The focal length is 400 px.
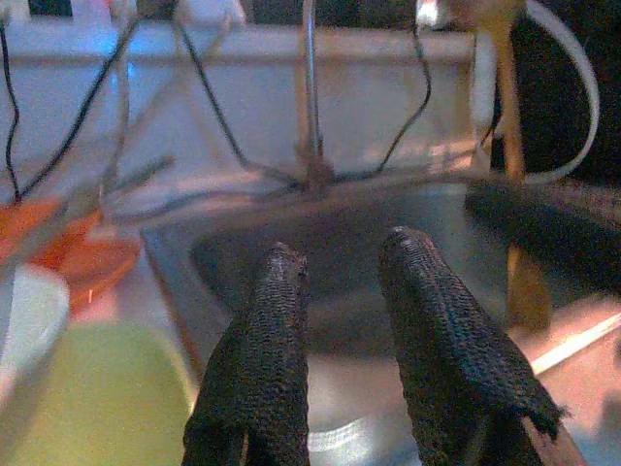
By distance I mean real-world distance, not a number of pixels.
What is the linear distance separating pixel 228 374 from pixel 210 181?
20.26 inches

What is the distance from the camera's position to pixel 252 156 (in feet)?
1.857

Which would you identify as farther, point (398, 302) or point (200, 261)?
point (200, 261)

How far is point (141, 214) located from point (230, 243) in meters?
0.134

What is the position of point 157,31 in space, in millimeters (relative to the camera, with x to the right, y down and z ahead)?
(-187, -241, 463)

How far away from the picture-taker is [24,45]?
1.334 ft

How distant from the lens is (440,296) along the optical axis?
0.070m

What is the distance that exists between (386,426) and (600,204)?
45.6cm

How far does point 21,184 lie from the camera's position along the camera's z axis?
43.0 cm

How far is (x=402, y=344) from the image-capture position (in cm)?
7.9

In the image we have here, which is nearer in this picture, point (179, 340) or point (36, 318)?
point (36, 318)

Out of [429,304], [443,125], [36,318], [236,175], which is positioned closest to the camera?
[429,304]

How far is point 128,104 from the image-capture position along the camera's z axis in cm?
46.6

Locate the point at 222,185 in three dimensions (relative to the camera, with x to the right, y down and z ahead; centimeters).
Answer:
(-13.0, -6.8, 55.8)

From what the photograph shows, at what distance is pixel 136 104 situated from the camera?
18.56 inches

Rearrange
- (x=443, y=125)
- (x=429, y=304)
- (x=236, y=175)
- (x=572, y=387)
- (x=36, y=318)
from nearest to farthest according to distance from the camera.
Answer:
(x=429, y=304) < (x=36, y=318) < (x=572, y=387) < (x=236, y=175) < (x=443, y=125)

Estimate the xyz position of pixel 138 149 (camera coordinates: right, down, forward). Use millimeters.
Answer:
(-221, -107, 490)

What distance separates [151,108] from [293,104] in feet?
0.643

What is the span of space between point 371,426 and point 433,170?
62.4 cm

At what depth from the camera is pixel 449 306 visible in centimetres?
6.8

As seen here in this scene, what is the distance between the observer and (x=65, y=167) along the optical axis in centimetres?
45.1

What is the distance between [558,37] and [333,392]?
57.6 centimetres

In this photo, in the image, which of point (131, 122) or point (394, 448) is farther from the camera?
point (131, 122)
